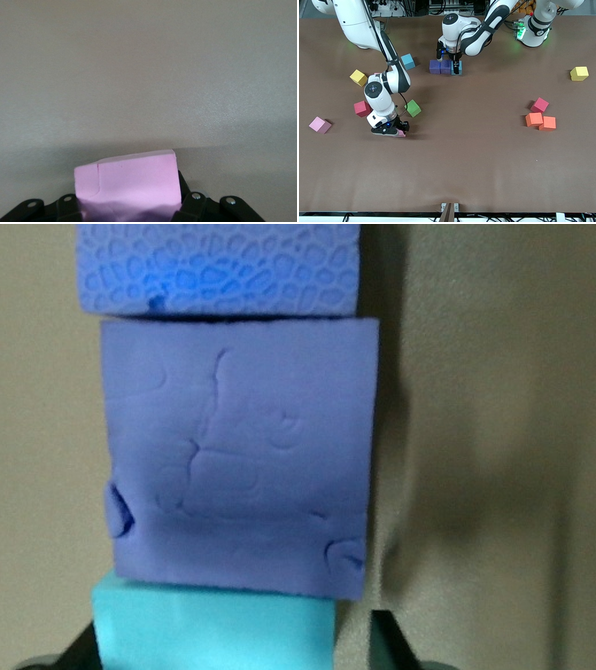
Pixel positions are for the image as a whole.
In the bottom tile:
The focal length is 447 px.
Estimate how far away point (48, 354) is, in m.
0.153
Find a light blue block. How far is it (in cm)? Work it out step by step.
Location: (216, 663)
Edges: (100, 655), (332, 655)
Size in pixels = 332 - 100 = 232 px
Actual size: about 5.9 cm
Depth = focal length * actual size / size in pixels = 447 * 5.9 / 232 = 11.4 cm
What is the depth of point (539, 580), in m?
0.155
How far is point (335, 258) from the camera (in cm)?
8.4
